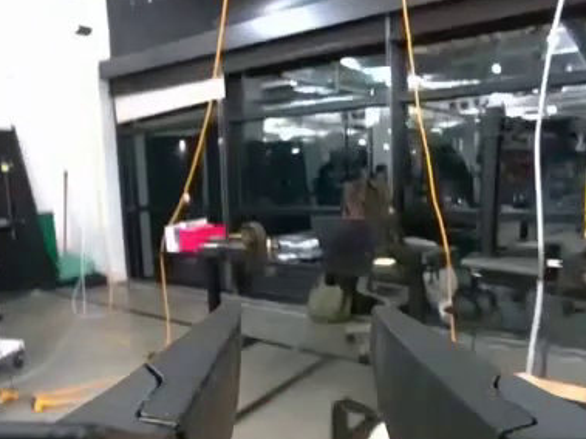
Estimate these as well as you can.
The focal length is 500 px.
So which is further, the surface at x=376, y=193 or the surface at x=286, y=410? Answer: the surface at x=376, y=193
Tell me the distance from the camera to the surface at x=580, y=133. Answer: 10.9 ft
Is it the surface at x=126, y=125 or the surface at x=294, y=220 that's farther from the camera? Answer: the surface at x=126, y=125
